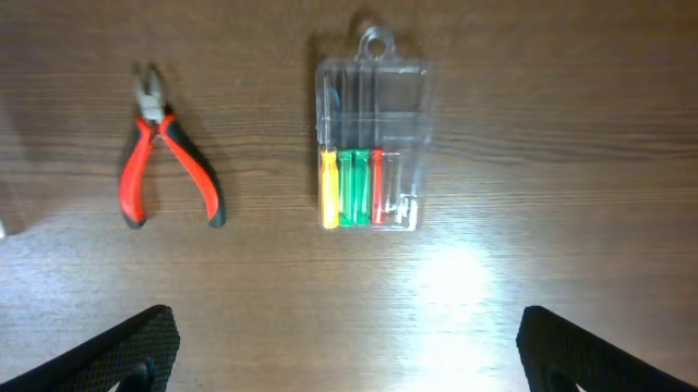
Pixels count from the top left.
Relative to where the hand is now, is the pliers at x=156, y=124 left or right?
The pliers at x=156, y=124 lies to the gripper's left.
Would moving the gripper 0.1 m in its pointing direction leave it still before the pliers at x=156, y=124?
yes
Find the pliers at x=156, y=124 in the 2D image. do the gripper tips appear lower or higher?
The gripper tips are lower in the 2D image.
